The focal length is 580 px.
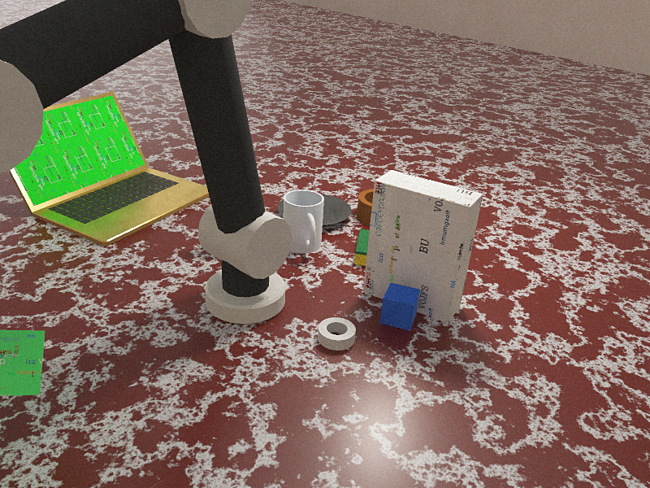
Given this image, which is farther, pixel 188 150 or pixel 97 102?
pixel 188 150

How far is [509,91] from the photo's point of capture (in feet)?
7.87

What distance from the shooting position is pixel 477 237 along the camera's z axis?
1.22 m

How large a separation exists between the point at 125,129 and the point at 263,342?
2.526ft

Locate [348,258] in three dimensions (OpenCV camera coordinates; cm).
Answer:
(4.6, 2.7, 110.9)

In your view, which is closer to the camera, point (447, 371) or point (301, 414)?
point (301, 414)

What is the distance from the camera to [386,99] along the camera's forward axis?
2169 mm

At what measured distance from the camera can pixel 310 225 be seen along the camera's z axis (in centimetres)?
105.5

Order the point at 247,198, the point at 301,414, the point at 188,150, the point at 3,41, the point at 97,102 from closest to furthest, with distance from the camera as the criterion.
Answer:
the point at 3,41
the point at 301,414
the point at 247,198
the point at 97,102
the point at 188,150

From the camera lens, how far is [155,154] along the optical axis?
60.26 inches

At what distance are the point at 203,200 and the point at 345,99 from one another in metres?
1.00

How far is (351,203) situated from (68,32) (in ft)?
2.80

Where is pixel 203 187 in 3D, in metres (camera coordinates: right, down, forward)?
(-0.279, -0.130, 1.333)

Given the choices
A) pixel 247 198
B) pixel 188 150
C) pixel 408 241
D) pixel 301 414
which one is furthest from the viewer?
pixel 188 150

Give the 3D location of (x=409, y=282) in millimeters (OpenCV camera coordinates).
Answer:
(138, 63, 949)

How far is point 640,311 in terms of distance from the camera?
100.3cm

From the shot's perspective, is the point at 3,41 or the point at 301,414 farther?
the point at 301,414

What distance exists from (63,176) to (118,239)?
248 mm

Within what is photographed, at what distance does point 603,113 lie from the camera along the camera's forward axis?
217.3 centimetres

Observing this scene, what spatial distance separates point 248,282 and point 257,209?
0.12 metres

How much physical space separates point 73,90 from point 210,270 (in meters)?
0.52

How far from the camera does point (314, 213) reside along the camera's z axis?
1080 millimetres

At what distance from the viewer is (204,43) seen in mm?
679
